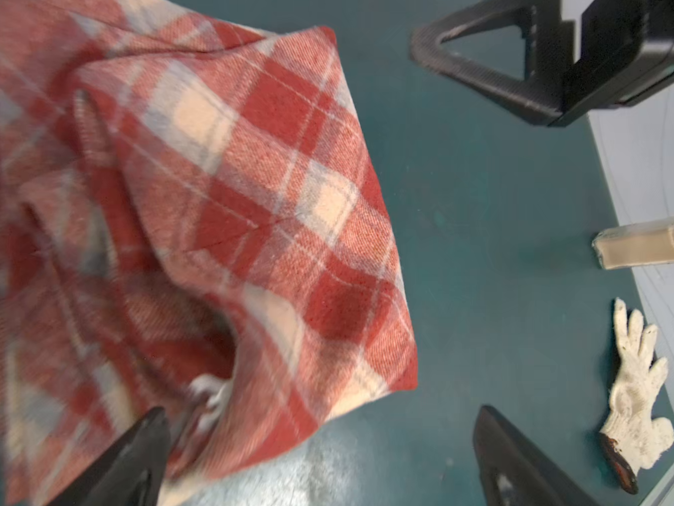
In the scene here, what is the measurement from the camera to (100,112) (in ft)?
0.537

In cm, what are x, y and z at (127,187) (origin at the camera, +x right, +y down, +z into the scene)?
(-10.6, -3.1, 16.5)

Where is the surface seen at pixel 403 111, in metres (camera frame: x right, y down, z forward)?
(0.063, -0.125, 0.317)

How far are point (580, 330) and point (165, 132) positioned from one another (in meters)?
0.466

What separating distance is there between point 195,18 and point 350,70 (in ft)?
0.437

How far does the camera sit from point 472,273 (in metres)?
0.330

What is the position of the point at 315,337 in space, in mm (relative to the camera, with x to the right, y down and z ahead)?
(-13, 47, 204)

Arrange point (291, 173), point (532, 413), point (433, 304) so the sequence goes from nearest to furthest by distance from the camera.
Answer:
point (291, 173) → point (433, 304) → point (532, 413)

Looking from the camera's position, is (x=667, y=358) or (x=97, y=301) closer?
(x=97, y=301)

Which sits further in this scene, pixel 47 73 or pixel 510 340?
pixel 510 340

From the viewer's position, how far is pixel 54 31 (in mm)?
169

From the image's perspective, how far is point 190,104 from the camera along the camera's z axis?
0.187 m

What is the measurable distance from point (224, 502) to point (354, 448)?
89 mm

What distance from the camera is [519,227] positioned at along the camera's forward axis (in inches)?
15.06

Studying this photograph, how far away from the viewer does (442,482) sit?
0.893 ft

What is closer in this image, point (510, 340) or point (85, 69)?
point (85, 69)

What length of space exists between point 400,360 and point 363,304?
0.137 ft

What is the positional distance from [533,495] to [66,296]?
0.189m

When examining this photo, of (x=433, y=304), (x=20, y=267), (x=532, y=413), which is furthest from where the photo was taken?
(x=532, y=413)

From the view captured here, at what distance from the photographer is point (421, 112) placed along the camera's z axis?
0.329 meters

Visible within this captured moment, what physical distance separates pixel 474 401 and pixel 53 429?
29.6cm

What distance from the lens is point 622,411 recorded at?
1.327 feet

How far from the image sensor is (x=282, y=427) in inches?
6.58
